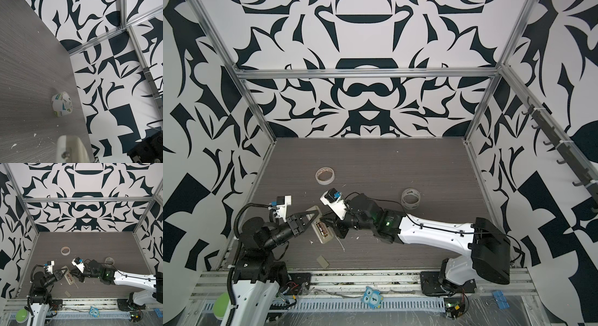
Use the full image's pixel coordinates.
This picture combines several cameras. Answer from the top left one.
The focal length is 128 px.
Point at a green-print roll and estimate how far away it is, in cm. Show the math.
Position in the image: (63, 104)
Edges: (58, 94), (65, 115)
Size in the image = sqrt((65 - 58)^2 + (115 - 94)^2) = 22 px
Physical size ≈ 7.9 cm
Distance from the camera = focal length * physical size / size in the image = 128 * 7.9 / 22 = 46.0 cm
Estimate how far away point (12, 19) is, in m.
0.407
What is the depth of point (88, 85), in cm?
92.3
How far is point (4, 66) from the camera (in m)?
0.317
